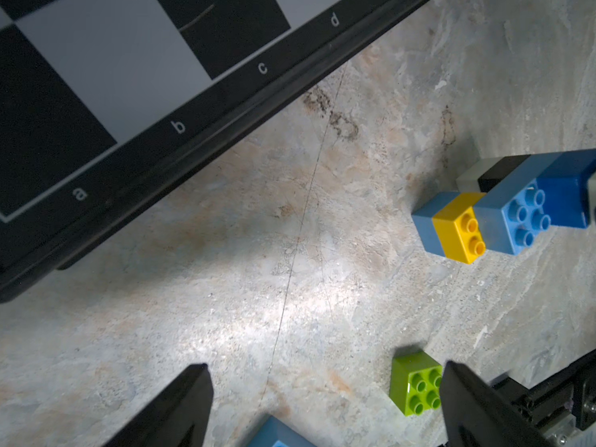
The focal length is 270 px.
The lime-green square brick at [416, 371] vs the blue brick at [562, 179], closer to tool tip? Reply in plain English.
It's the lime-green square brick.
